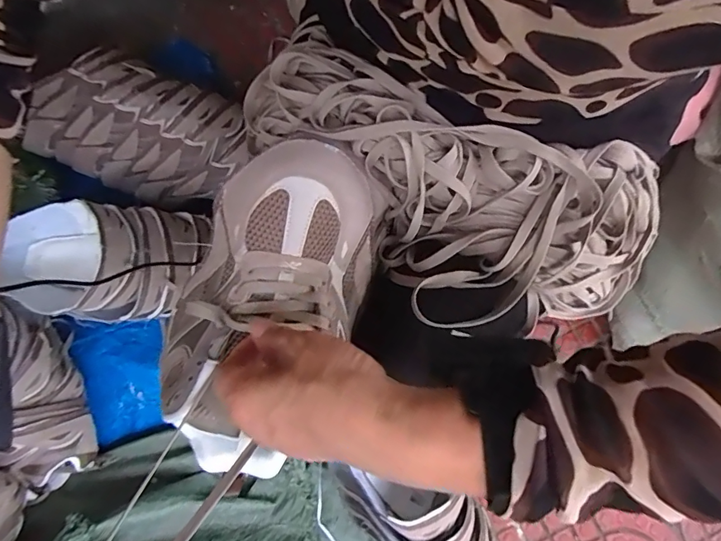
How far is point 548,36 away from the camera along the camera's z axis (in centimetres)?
16.1

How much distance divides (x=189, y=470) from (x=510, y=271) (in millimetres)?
663

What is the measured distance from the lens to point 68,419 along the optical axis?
2.279 feet

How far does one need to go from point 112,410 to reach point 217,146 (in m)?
0.501

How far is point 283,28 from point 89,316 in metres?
0.642

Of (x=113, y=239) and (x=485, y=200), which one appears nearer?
(x=485, y=200)

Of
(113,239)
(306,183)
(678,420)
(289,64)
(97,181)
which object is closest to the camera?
(678,420)

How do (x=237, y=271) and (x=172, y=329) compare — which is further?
(x=172, y=329)

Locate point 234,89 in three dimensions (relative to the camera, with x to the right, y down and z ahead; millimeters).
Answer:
(-253, -363, 891)

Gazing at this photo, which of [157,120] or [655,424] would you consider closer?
[655,424]

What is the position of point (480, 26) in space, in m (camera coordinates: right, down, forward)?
(0.046, -0.095, 0.173)

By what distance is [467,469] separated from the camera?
0.177 metres

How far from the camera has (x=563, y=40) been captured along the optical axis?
0.159 metres

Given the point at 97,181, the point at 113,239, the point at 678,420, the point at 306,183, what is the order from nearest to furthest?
the point at 678,420, the point at 306,183, the point at 113,239, the point at 97,181

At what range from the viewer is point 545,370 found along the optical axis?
0.605 ft

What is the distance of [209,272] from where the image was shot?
1.116 feet

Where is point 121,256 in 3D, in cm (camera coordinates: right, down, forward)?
(-34.1, -2.0, 63.5)

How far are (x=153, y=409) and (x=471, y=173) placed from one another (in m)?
0.736

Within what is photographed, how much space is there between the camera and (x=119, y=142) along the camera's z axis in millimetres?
740

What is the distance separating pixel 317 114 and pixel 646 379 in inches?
10.14

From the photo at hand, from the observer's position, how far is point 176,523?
68.3 cm

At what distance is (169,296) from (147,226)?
11.4 centimetres

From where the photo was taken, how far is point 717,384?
16.0 centimetres
